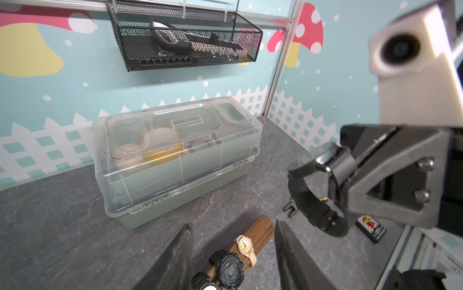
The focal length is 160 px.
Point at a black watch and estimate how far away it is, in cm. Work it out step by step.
Location: (227, 262)
Edges: (217, 274), (242, 262)
Span in pixels = √((242 - 217)² + (274 - 262)²) = 28 px
True span ≈ 5.1 cm
Depth = focal length × true span / span in pixels = 160 × 5.1 / 28 = 29.1 cm
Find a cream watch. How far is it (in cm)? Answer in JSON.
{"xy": [243, 241], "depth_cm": 35.0}
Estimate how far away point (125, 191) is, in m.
0.319
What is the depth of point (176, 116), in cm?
44.0
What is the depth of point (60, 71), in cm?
41.0
